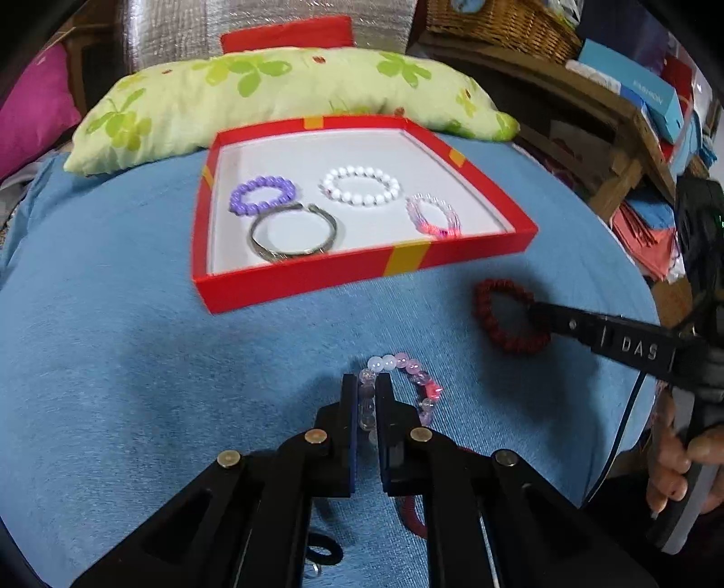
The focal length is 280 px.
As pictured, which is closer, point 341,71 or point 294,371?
point 294,371

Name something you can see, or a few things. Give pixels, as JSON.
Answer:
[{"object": "black hair tie", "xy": [324, 549]}, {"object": "dark red bead bracelet", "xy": [507, 316]}, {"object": "red band", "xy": [414, 516]}, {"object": "wicker basket", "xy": [502, 23]}, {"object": "purple bead bracelet", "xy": [262, 195]}, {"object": "white bead bracelet", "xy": [362, 186]}]

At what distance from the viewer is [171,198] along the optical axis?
0.22 metres

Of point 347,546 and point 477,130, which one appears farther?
point 477,130

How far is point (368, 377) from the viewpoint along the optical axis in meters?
0.14

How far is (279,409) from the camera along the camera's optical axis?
12.8cm

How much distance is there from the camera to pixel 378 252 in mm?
156

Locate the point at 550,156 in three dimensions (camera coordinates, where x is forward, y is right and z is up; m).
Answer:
(0.620, 0.589, 0.483)

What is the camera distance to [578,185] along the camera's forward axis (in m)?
0.59

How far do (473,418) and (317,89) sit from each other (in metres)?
0.41

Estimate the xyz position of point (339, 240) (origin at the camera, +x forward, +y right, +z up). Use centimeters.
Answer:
(19.3, -1.6, 5.0)

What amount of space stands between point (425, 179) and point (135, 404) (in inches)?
12.35

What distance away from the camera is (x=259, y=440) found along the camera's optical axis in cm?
11.8

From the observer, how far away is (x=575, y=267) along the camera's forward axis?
0.23 metres

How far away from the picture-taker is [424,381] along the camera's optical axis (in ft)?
0.46

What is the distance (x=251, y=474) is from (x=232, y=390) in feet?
0.24

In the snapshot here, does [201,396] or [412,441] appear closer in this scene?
[412,441]

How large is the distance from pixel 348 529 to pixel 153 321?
16.6 cm
